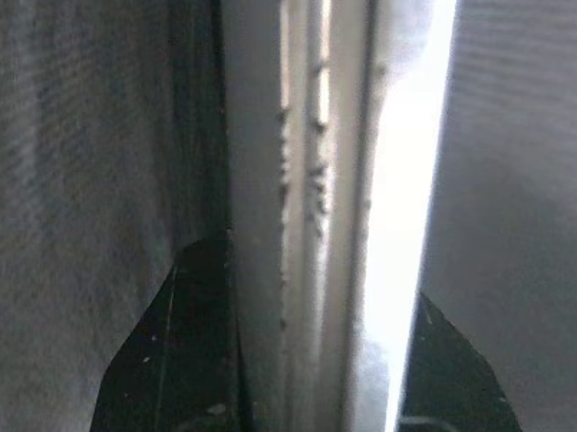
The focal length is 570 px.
Depth to the spot at pixel (x=5, y=375), please. Give it in centimeters. Round it.
8 cm

I want to know how far the spot at pixel (x=15, y=286) is from the camera. Give it in centimeters. Round it.
8 cm

quick q: the spot at pixel (x=25, y=238) under 20 cm from the cam?
yes

distance camera the spot at pixel (x=221, y=409)
Give it in centimeters. Round it.
6 cm

I need to know if the spot at pixel (x=36, y=6) is closer than 6 cm to the camera.
no

How far from the camera would you say the spot at pixel (x=17, y=177) is? Give it in centimeters. Round it.
8 cm

At what distance from the camera does the spot at pixel (x=208, y=267) appear? Give it in centimeters. Round it.
8 cm

